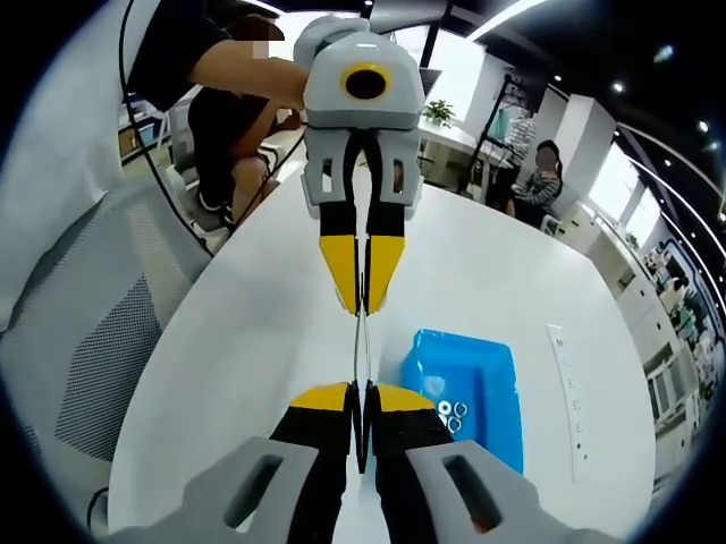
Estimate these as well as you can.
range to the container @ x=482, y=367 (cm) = 24.9
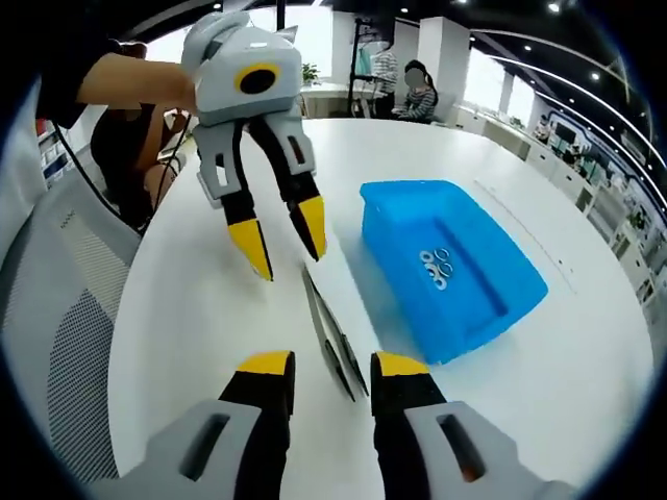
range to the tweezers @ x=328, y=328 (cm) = 15.6
